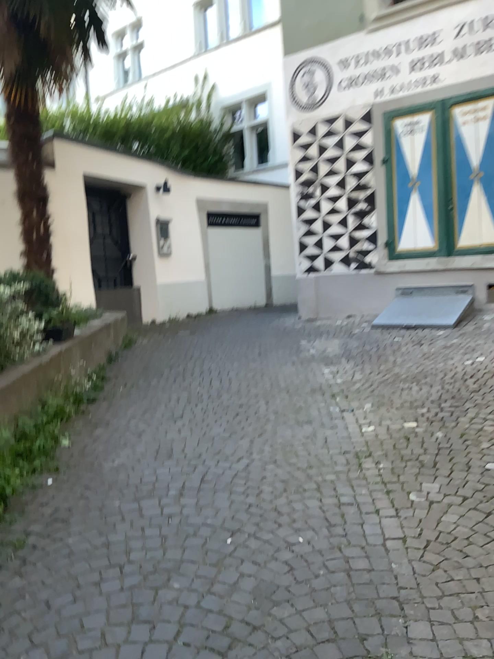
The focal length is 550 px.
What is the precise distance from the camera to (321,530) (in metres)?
2.33

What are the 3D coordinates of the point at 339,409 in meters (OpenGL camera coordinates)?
(0.67, -0.62, -3.91)

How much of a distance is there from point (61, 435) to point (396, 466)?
6.46 feet

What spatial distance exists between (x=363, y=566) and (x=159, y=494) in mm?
1035

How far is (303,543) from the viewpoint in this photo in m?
2.23

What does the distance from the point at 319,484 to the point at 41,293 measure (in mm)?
2734

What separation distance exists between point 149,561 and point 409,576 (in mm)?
974

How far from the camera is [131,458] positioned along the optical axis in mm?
3066

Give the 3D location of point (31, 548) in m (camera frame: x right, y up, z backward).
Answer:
(-0.88, -0.92, -2.25)

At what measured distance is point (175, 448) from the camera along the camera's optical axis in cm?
320

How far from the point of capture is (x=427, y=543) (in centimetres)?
219

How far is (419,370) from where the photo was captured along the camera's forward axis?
463cm

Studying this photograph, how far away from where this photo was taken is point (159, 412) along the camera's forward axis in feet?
12.7

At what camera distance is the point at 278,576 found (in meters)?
2.02

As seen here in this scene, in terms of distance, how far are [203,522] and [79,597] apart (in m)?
0.62

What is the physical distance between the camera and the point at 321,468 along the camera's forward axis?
293 centimetres

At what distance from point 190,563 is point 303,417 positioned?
1799 mm

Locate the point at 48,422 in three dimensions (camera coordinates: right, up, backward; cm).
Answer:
(-118, -60, -329)
